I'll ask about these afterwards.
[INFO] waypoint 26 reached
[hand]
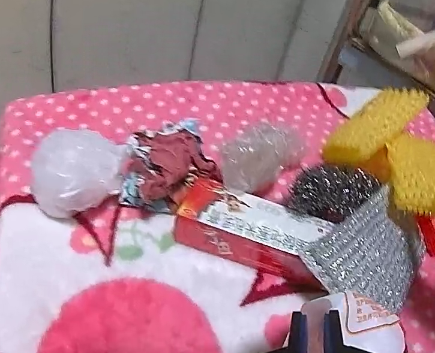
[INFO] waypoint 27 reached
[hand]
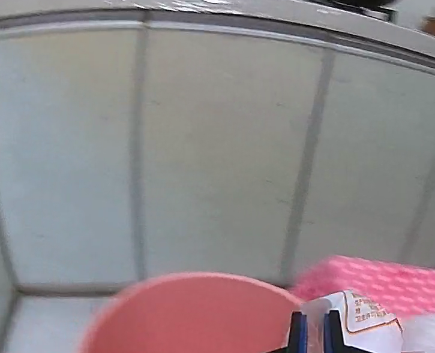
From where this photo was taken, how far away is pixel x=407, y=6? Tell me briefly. It's roughly 124.1cm from the lens.
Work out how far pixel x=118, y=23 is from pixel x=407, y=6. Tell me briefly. About 114.6cm.
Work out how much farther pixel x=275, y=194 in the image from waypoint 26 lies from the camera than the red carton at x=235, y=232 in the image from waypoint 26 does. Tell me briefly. Looks like 6.7cm.
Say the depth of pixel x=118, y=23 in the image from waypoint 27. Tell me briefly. 69.1cm.
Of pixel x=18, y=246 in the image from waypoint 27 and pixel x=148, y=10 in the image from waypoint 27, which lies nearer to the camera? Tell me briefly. Pretty sure it's pixel x=148, y=10 in the image from waypoint 27.
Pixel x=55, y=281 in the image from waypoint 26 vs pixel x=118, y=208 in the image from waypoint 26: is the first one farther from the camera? No
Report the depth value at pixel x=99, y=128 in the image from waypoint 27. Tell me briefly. Its depth is about 77.6cm.
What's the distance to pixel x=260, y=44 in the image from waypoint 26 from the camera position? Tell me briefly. I'd say 113.2cm.
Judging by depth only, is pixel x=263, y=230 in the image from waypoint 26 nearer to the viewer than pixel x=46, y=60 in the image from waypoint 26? Yes
